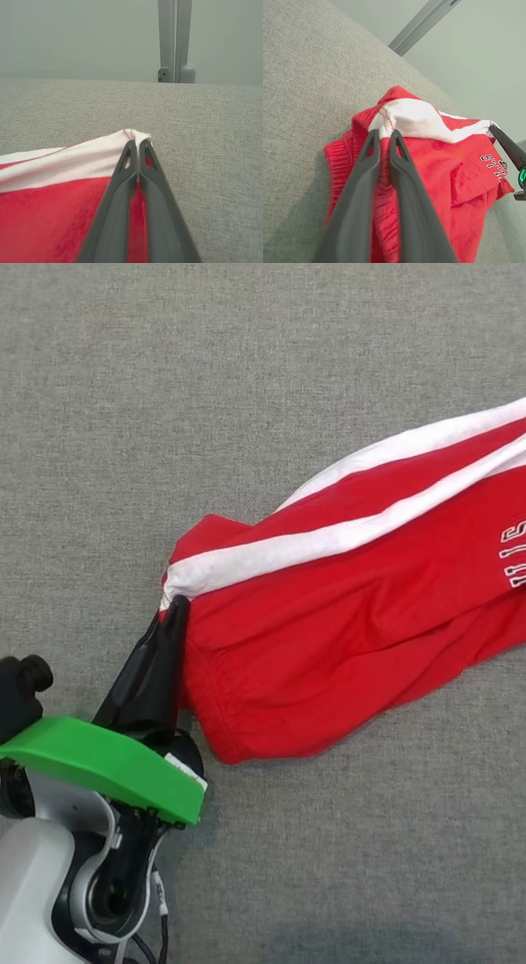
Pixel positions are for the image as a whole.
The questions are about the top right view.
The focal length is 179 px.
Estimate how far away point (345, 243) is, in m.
0.051
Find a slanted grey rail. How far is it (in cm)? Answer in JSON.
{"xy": [423, 21], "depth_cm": 56.6}
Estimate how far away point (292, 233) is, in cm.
9.8
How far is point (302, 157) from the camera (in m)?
0.120
